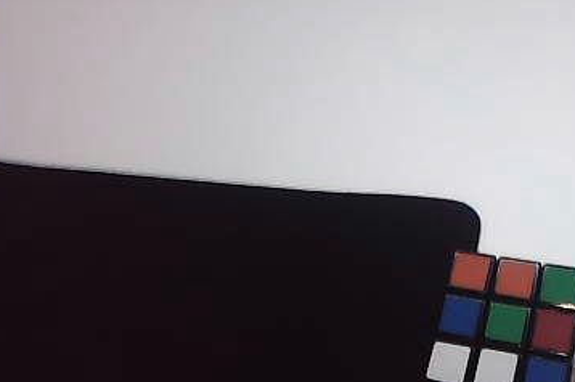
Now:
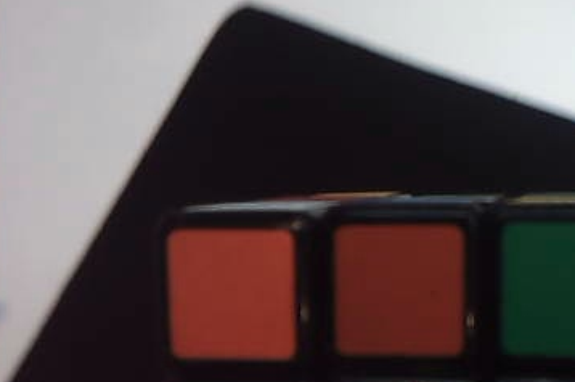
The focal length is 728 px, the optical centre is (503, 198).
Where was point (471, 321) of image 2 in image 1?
moved
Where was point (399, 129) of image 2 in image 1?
[35, 216]
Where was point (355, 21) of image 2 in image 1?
[3, 150]
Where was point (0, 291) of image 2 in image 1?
out of view
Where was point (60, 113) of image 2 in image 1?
out of view
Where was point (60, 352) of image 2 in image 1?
out of view
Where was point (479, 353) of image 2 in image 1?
moved
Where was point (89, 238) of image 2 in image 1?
out of view
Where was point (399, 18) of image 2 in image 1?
[36, 141]
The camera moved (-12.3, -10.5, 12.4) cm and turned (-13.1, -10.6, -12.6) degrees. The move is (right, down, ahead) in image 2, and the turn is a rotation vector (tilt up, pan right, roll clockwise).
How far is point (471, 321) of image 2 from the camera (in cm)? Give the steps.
Same point in image 1: it moved, so can't triangulate
Depth ≈ 8.4 cm
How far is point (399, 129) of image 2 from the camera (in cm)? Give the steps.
Same point in image 1: (35, 216)
Lens distortion: small
Without the rotation = (35, 216) rotated by (13.1, 10.6, 12.6) degrees = (218, -29)
Disparity in x = 218 − 399 = -181 px
Pixels from centre = 218 − 503 = -285 px
Depth = (focal length × move right − pixels from centre × move ahead) / disparity = (728 × (-12.3) − (-285) × 12.4) / (-181) = (-8954.4 − (-3534)) / (-181) = -5420.4 / (-181) = 29.9 cm
